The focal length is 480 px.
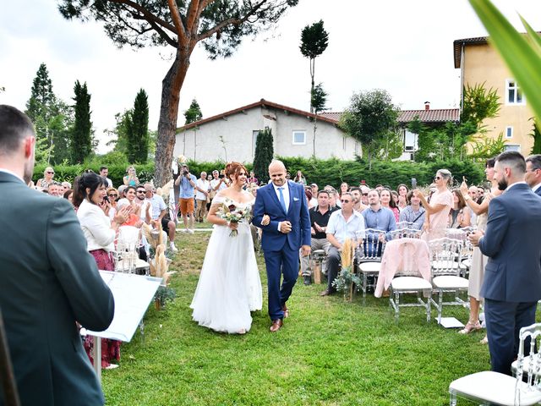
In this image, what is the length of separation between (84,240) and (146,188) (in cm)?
936

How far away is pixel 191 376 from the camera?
499 cm

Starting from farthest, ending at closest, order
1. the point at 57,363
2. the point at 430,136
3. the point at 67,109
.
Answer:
1. the point at 67,109
2. the point at 430,136
3. the point at 57,363

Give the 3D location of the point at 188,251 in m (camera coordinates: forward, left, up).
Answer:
(12.22, 2.06, -1.23)

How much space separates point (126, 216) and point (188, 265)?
5549 millimetres

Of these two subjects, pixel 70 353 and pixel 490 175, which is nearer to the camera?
pixel 70 353

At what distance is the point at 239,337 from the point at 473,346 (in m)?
2.85

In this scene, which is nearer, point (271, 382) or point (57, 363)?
point (57, 363)

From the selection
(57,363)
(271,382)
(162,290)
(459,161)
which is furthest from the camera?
(459,161)

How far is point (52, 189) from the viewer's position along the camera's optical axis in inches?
358

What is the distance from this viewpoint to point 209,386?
4777mm

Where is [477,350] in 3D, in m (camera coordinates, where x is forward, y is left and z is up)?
(5.65, -2.41, -1.72)

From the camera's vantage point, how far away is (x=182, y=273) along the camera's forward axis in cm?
999

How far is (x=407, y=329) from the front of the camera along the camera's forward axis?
21.1ft

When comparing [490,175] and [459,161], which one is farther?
[459,161]

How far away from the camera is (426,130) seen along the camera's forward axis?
33.7 meters

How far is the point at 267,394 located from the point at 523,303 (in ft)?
7.89

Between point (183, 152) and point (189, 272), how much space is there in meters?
27.2

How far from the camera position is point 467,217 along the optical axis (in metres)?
8.72

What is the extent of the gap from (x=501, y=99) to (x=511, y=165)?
30.9m

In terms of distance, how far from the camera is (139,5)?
13930 mm

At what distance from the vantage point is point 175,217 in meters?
15.8

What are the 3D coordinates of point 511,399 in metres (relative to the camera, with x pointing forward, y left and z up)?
(3.22, -1.60, -1.31)
